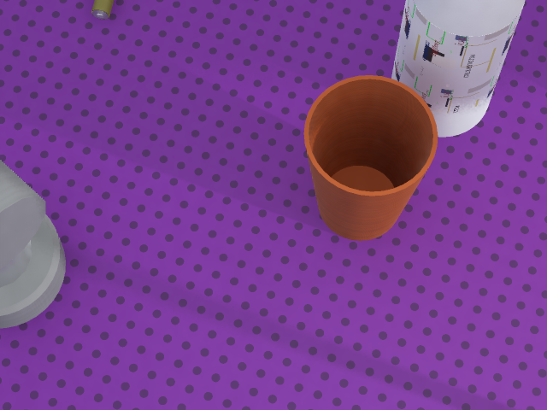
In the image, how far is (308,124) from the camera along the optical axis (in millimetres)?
838

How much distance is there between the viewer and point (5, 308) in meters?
0.873

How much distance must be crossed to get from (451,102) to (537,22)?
13.9 cm

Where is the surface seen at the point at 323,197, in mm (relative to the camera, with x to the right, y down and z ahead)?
(34, -5, 871)

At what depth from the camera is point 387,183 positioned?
0.943 m

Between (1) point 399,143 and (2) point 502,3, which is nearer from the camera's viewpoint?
(2) point 502,3

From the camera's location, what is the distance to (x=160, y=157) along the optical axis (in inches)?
37.57

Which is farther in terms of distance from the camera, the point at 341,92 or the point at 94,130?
the point at 94,130

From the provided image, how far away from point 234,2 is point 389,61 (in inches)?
5.13

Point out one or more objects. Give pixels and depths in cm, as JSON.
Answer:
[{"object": "cup", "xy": [367, 153], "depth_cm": 93.2}]

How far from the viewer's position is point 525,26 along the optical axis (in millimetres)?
998

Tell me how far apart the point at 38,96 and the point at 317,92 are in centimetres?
21.1

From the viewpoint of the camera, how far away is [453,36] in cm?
82.6

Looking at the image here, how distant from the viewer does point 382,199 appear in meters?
0.828

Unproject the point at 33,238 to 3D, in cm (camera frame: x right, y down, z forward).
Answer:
(-16.6, 2.3, 89.2)

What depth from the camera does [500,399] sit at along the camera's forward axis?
0.885m

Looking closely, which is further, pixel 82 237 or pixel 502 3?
pixel 82 237
